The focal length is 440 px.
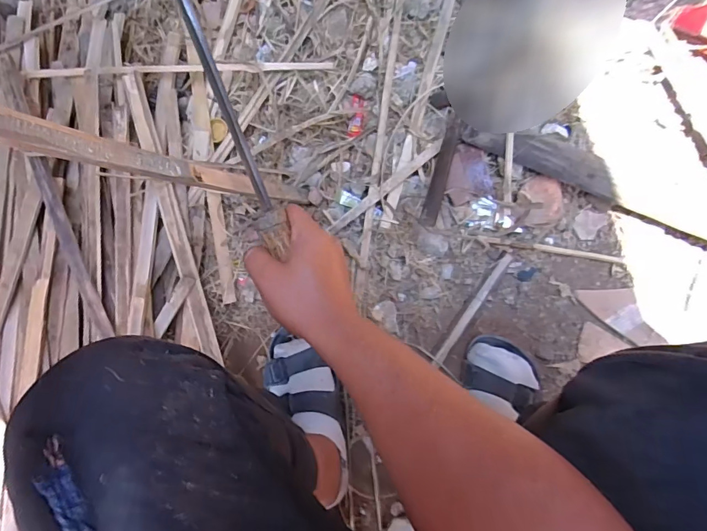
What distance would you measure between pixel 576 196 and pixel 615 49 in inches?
8.22

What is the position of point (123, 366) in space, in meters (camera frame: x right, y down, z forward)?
(-0.167, 0.073, 0.306)

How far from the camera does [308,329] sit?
1.175 ft

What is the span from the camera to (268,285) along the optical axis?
37.1cm

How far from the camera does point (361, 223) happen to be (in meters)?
0.679

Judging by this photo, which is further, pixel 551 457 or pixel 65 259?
pixel 65 259

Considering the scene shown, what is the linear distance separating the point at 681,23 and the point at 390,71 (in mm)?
402

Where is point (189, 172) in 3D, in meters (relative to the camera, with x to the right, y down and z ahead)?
(-0.152, -0.086, 0.395)

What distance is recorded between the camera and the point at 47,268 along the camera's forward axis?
1.954 feet

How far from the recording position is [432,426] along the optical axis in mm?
290

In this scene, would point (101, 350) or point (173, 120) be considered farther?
point (173, 120)

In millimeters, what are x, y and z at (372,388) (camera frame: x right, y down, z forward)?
(13, 89, 321)

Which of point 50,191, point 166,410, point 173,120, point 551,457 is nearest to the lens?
point 551,457

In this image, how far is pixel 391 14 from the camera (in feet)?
2.256

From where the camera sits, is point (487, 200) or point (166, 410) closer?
point (166, 410)

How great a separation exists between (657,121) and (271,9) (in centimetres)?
60.7

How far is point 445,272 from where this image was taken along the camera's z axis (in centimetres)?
67.2

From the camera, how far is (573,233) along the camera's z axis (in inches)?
26.05

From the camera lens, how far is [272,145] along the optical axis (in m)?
0.699

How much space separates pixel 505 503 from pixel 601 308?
0.480 metres

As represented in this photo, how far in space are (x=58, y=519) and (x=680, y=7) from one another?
91.8 cm

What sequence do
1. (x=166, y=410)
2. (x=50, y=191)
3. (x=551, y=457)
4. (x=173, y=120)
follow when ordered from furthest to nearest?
(x=173, y=120), (x=50, y=191), (x=166, y=410), (x=551, y=457)

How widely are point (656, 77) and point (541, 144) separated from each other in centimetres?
20.4
